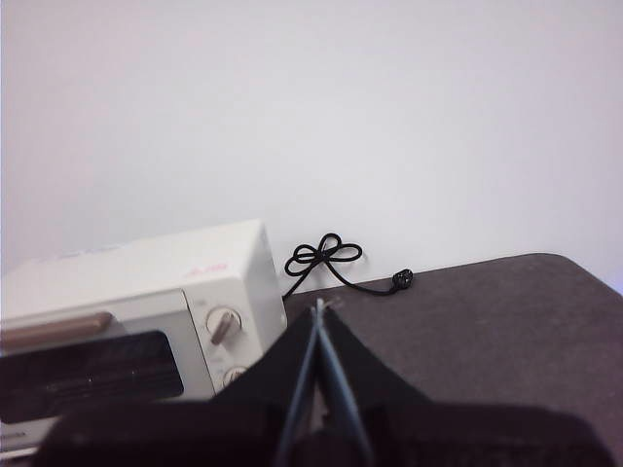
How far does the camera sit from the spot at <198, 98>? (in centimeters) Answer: 75.4 centimeters
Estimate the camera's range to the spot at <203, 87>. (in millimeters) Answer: 748 millimeters
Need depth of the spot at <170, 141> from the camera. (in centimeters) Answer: 77.4 centimeters
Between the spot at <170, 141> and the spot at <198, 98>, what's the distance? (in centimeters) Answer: 9.0 centimeters
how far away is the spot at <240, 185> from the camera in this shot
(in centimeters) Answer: 80.1 centimeters
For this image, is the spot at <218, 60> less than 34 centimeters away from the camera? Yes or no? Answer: No
